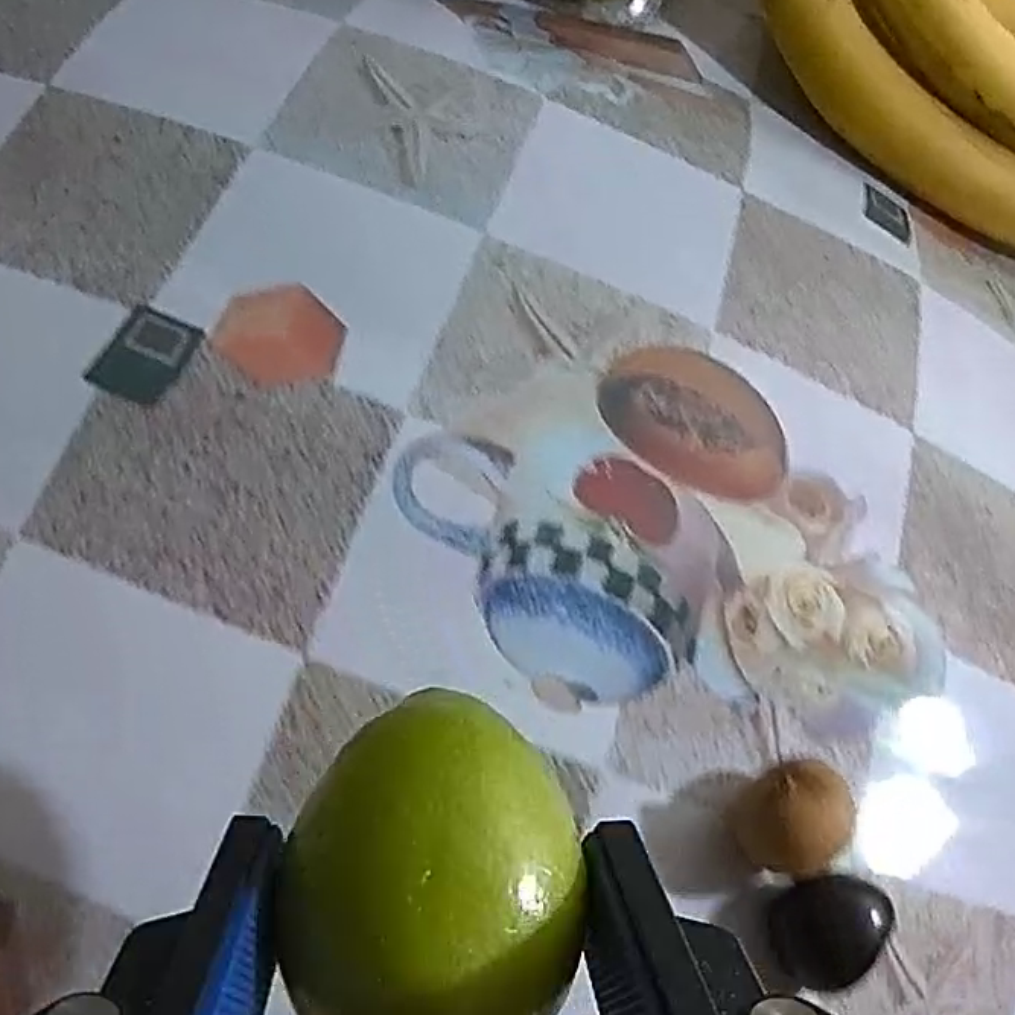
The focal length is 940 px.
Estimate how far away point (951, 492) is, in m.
0.24
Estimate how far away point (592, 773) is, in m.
0.19
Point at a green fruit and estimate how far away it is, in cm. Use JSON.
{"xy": [434, 852], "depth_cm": 10.0}
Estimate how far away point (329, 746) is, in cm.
18.5
